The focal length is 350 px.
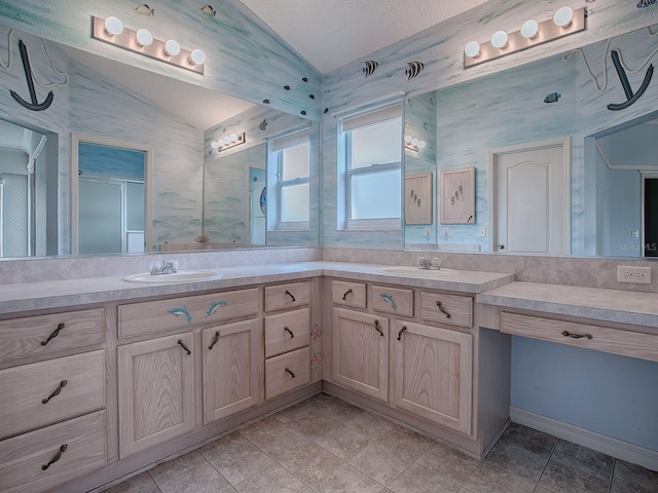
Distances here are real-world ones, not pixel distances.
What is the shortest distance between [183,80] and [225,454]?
2.17m

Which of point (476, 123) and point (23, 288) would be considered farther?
point (476, 123)

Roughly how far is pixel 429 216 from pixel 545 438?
142 centimetres

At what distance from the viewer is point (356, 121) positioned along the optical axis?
114 inches

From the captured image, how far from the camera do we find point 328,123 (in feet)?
10.0

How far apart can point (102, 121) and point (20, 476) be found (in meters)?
1.61

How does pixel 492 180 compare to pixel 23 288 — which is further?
pixel 492 180

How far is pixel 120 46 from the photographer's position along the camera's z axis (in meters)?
1.97

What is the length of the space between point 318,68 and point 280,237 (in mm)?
1475

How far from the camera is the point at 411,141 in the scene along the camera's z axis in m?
2.52

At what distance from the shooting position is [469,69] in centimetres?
220

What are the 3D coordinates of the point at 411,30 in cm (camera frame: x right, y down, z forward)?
(57, -148, 242)

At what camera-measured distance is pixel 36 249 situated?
169cm

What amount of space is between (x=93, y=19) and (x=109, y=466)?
220 cm

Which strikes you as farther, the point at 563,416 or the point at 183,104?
the point at 183,104

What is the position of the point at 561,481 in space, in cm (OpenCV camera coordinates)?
(102, 103, 156)

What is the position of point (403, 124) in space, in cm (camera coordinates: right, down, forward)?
(54, -88, 257)

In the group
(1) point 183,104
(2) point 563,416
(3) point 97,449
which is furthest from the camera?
(1) point 183,104

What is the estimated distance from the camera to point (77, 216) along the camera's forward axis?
1.82 m

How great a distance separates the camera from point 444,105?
233cm

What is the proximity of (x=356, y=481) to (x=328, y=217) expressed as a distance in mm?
1980

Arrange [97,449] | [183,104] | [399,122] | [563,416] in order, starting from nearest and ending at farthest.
1. [97,449]
2. [563,416]
3. [183,104]
4. [399,122]

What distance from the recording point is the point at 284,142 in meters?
2.87
